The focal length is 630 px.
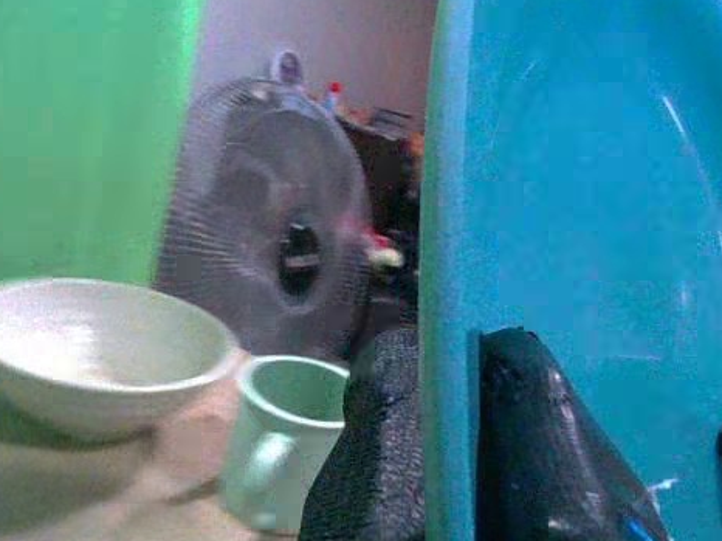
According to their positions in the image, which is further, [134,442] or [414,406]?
[134,442]

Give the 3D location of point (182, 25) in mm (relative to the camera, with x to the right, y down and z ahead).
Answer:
(-140, -193, 518)

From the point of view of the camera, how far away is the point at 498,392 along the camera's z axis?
0.069 meters

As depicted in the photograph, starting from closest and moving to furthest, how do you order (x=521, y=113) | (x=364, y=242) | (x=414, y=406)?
(x=414, y=406), (x=521, y=113), (x=364, y=242)

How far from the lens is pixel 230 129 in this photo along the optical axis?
73.4cm

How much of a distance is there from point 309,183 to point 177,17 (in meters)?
0.356

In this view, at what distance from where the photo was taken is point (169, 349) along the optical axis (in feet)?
1.542

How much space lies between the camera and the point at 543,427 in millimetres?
64

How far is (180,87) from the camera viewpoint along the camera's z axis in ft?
1.756

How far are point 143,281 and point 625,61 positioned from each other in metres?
0.507

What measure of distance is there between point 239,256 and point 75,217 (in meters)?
0.293

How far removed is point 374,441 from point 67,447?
1.256 ft

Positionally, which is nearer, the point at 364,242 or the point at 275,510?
the point at 275,510

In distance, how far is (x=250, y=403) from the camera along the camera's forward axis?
361mm

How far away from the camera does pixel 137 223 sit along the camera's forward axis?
546 millimetres

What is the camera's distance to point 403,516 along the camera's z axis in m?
0.059

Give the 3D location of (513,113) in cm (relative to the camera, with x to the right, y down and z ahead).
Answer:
(2.6, -2.7, 10.9)

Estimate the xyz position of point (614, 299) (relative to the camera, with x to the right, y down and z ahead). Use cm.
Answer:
(5.4, 0.6, 13.1)

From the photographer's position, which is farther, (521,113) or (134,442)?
(134,442)

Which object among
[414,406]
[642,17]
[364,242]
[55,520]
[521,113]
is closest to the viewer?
[414,406]

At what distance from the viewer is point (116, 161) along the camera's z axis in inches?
19.87

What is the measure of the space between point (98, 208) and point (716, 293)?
456mm

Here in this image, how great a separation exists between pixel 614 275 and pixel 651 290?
19 millimetres
